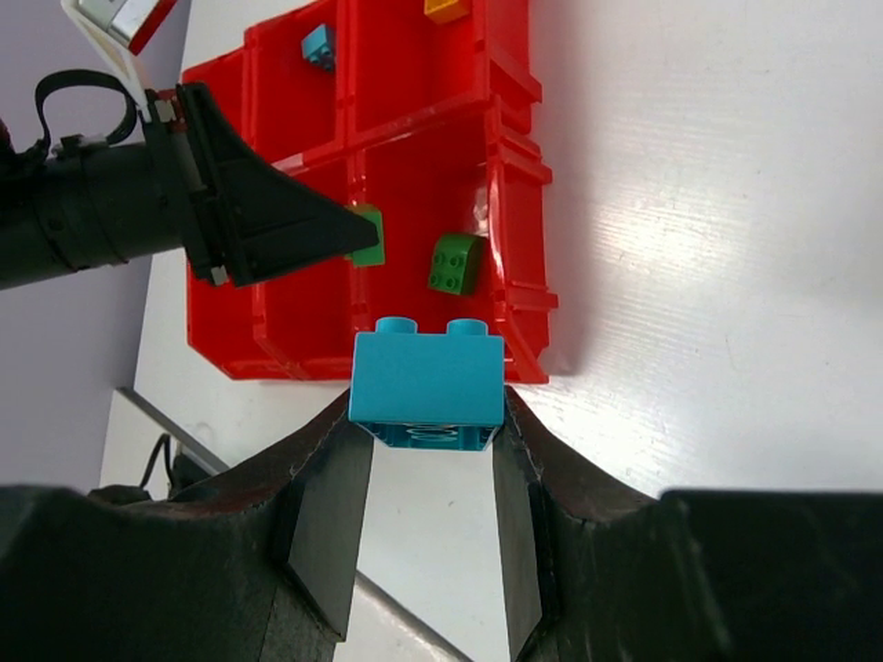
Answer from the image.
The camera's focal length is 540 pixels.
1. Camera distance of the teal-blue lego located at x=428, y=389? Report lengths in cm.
11.2 cm.
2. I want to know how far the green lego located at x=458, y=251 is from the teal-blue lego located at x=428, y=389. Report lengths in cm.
30.0 cm.
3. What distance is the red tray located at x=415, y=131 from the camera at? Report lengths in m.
0.351 m.
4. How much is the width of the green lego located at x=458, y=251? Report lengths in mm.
36 mm.
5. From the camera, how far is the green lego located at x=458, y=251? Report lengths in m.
0.404 m.
